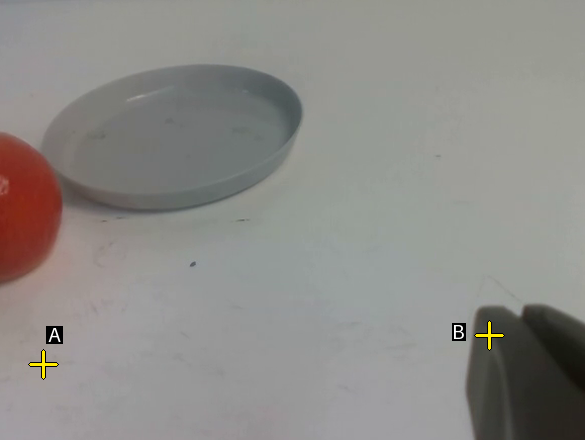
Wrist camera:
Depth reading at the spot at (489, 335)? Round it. 0.11 metres
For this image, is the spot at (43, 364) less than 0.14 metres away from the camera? nope
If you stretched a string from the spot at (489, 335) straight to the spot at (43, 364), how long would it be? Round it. 0.24 metres
